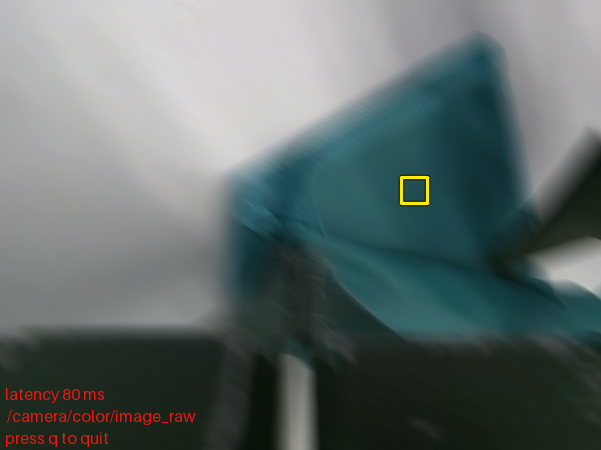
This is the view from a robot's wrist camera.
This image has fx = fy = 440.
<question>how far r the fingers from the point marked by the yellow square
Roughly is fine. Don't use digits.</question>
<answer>three inches</answer>
